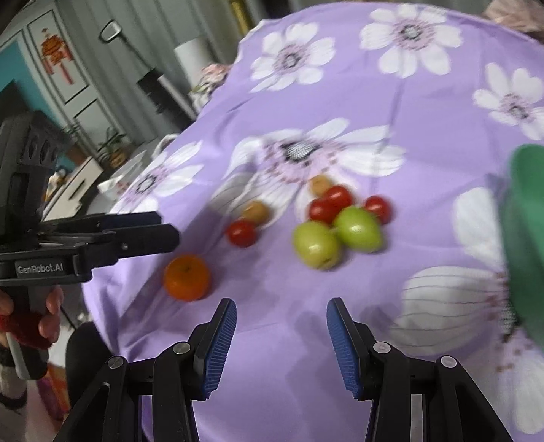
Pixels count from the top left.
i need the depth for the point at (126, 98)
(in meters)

1.607 m or so.

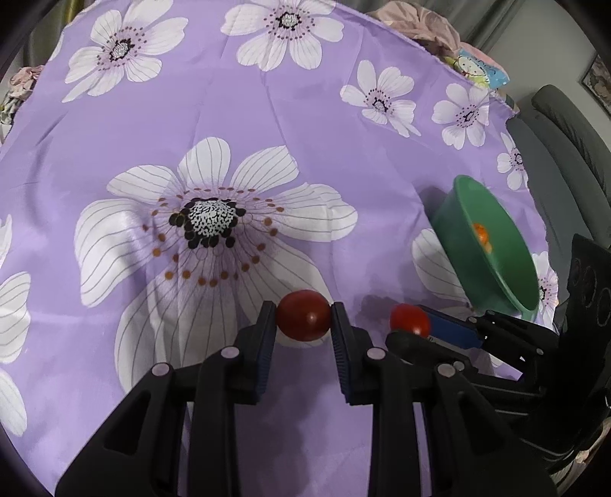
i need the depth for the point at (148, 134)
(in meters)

0.198 m or so.

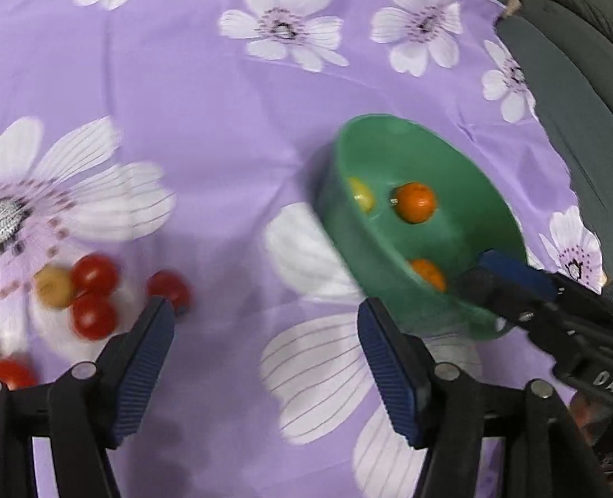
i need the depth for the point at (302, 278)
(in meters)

0.234 m or so.

